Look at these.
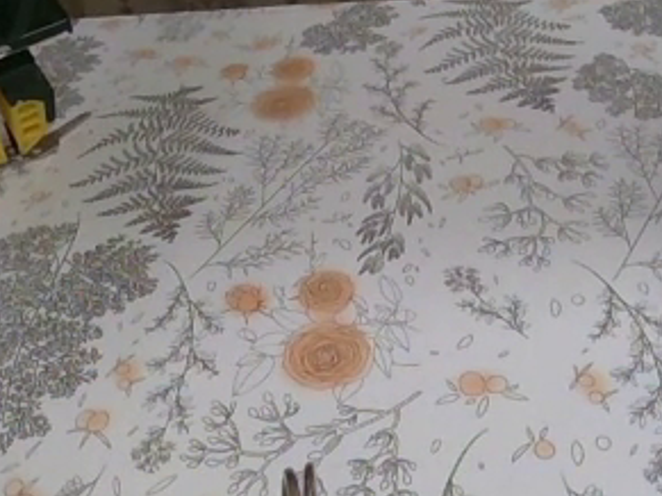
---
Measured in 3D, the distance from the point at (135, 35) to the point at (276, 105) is 16 centimetres.
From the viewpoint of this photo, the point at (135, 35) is 65 centimetres away.
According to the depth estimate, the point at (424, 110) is 54 centimetres from the camera.
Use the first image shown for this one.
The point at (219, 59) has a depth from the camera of 61 centimetres.
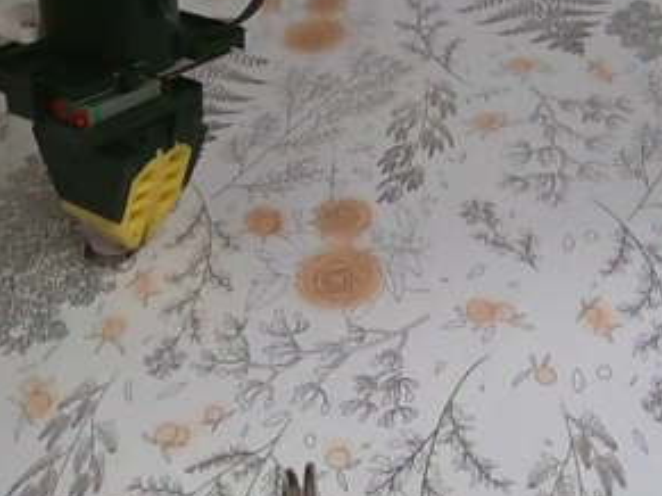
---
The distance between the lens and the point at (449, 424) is 34 centimetres.
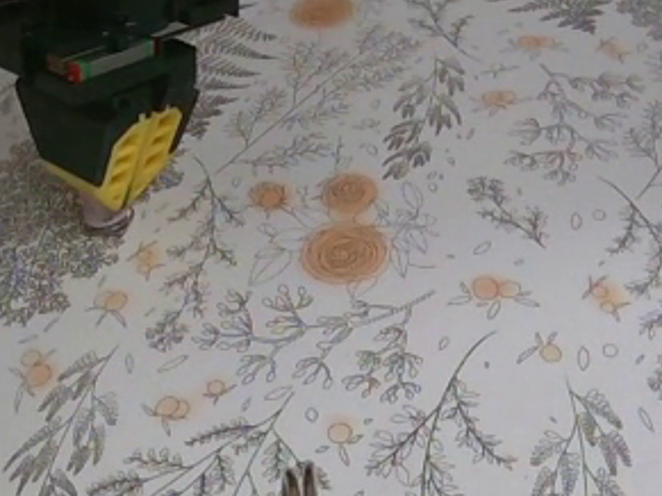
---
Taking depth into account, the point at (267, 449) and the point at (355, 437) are 3 centimetres apart.
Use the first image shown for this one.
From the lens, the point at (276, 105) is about 56 centimetres away.
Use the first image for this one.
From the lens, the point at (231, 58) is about 61 centimetres away.
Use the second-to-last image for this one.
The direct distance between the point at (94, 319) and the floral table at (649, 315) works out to 24 centimetres.
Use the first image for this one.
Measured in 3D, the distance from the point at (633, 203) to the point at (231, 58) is 29 centimetres.
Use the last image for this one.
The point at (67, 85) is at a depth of 33 centimetres.
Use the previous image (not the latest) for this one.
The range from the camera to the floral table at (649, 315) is 37 centimetres.
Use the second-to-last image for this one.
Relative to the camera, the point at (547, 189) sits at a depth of 44 centimetres.
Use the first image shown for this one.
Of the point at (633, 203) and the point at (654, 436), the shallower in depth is the point at (654, 436).
